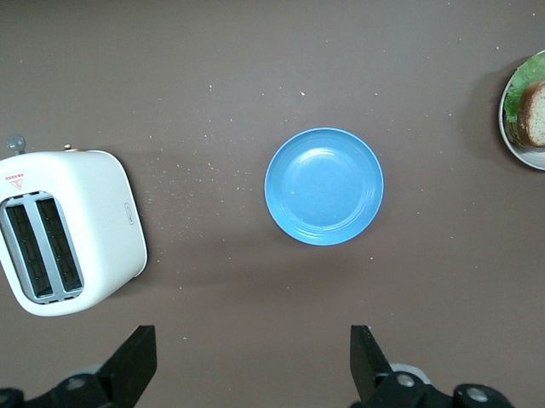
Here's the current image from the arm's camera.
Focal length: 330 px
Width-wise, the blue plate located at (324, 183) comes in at 19.6 cm.
